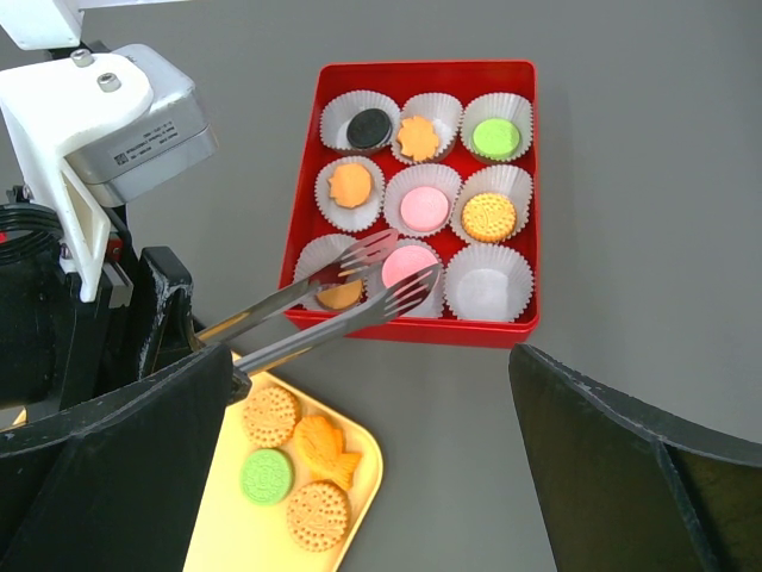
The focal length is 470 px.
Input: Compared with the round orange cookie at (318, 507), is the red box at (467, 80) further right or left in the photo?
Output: right
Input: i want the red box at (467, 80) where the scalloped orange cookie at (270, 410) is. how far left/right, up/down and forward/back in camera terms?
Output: left 6.8 inches; down 11.8 inches; back 2.3 inches
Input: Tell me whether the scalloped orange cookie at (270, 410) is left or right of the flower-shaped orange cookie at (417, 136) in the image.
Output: left
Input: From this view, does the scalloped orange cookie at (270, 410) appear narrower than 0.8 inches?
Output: no
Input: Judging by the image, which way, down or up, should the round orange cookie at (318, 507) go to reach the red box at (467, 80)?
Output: up
